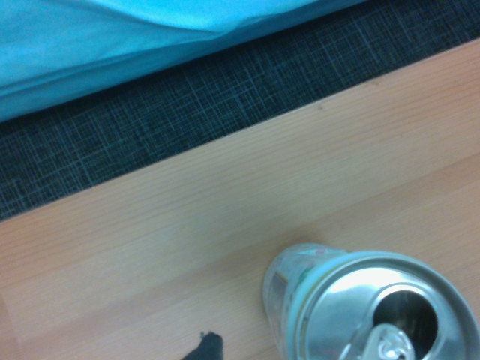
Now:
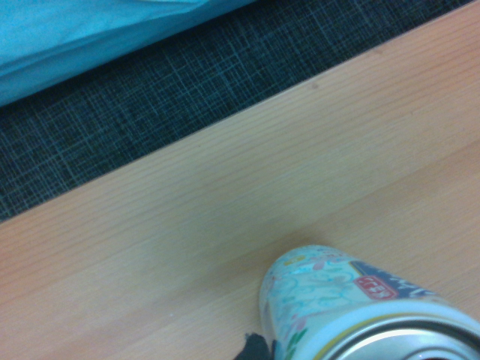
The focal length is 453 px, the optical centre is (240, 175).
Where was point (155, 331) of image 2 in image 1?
[171, 305]
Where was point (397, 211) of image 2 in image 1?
[385, 217]
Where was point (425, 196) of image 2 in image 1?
[409, 207]
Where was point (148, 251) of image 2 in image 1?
[170, 235]
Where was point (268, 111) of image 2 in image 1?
[279, 125]
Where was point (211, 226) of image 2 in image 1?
[226, 218]
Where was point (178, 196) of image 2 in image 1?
[200, 190]
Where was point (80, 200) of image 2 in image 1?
[118, 188]
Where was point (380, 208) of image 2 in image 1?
[370, 213]
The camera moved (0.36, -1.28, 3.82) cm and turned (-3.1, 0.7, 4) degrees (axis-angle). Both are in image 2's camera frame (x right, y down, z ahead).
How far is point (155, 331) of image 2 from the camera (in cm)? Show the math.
In image 1: (171, 305)
Lens distortion: small
Without the rotation = (171, 305) rotated by (3.1, -0.7, -4) degrees = (175, 284)
Shift in y = 284 - 331 = -47 px
Pixels from centre = 284 - 175 = 109 px
Depth = (focal length × move down - pixels from centre × move ahead) / shift = (453 × (-1.28) - 109 × 3.82) / (-47) = (-579.84 - 416.38) / (-47) = -996.22 / (-47) = 21.2 cm
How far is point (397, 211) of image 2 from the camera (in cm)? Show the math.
In image 1: (385, 217)
Lens distortion: small
Without the rotation = (385, 217) rotated by (3.1, -0.7, -4) degrees = (380, 182)
Shift in y = 182 - 211 = -29 px
Pixels from centre = 182 - 175 = 7 px
Depth = (focal length × move down - pixels from centre × move ahead) / shift = (453 × (-1.28) - 7 × 3.82) / (-29) = (-579.84 - 26.74) / (-29) = -606.58 / (-29) = 20.9 cm
